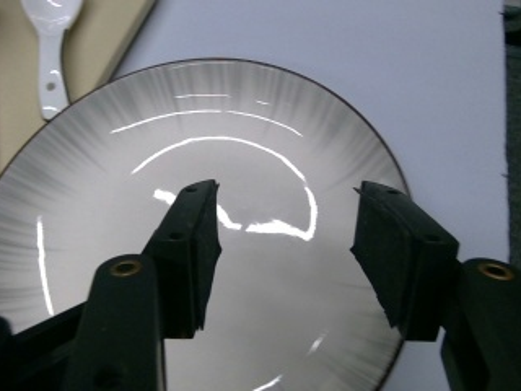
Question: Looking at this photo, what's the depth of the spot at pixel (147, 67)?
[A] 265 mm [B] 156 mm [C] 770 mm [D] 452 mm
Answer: [A] 265 mm

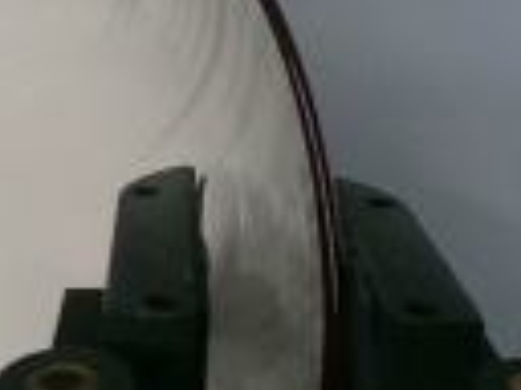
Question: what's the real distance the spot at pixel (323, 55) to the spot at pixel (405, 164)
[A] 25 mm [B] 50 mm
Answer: [A] 25 mm

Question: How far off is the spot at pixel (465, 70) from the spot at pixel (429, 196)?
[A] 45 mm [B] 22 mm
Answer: [B] 22 mm

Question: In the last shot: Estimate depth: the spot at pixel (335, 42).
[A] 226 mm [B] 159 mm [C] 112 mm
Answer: [B] 159 mm

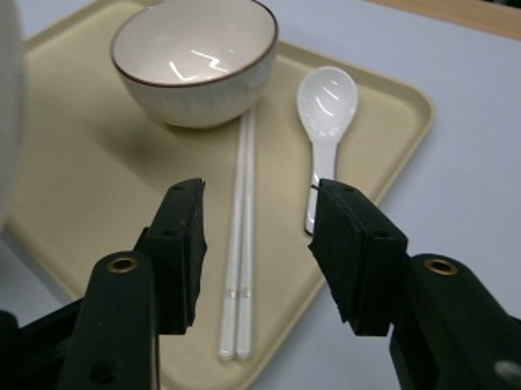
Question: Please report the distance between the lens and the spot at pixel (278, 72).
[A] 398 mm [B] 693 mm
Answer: [A] 398 mm

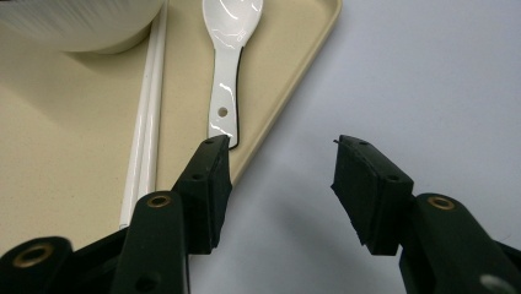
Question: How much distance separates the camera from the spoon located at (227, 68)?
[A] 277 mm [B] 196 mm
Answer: [B] 196 mm

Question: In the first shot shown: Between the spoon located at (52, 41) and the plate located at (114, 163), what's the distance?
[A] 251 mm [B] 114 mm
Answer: [B] 114 mm

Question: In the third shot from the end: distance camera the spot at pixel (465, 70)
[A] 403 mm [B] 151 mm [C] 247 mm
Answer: [B] 151 mm

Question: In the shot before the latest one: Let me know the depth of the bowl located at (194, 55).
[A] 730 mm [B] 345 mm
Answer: [B] 345 mm

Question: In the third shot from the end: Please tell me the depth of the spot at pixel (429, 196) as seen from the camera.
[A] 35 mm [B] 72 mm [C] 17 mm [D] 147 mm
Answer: [D] 147 mm

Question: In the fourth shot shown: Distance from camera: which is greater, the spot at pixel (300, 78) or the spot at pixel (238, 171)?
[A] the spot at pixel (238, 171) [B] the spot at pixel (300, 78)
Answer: [B] the spot at pixel (300, 78)

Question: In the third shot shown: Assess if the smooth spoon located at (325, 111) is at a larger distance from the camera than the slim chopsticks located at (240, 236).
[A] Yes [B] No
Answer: [A] Yes

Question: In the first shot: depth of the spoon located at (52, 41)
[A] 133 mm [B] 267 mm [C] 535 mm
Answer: [B] 267 mm

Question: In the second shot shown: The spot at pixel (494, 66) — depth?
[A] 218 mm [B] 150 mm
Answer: [B] 150 mm

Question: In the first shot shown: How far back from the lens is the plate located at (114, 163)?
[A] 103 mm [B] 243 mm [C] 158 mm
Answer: [B] 243 mm

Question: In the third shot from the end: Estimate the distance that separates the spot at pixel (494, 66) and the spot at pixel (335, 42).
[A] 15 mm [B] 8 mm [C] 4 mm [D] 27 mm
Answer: [D] 27 mm

